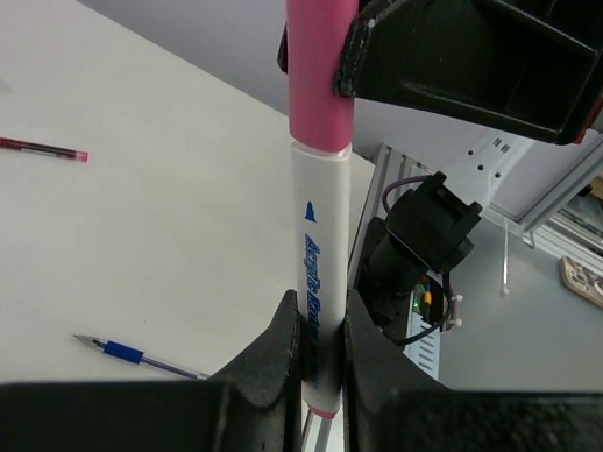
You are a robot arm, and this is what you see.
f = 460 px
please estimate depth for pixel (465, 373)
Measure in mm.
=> about 504 millimeters
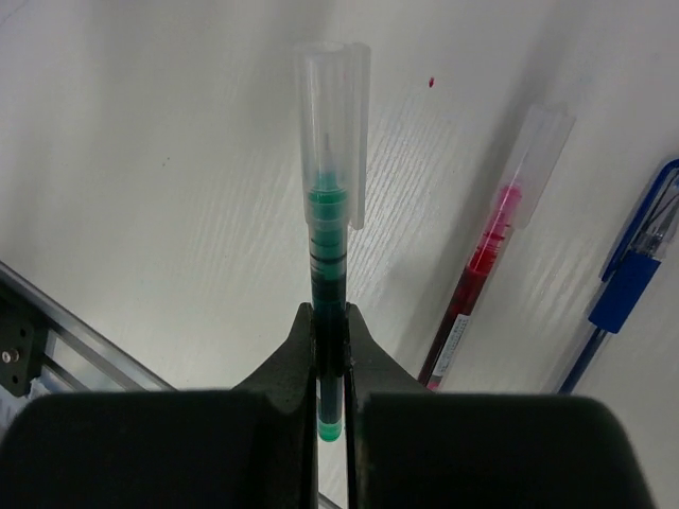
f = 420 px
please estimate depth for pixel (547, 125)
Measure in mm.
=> about 153 millimeters
